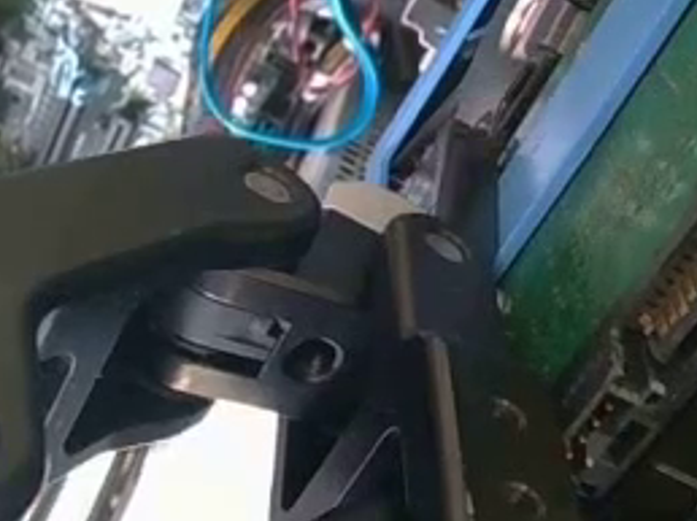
The point at (355, 28) lies at roughly 30.2 centimetres from the camera.
Between the point at (285, 66) and the point at (355, 28), the distance is 10.2 centimetres.
From the viewpoint of this photo, the point at (85, 357) is 10.0 centimetres away.
Between the point at (657, 319) and the point at (85, 357), the distance is 5.5 centimetres.
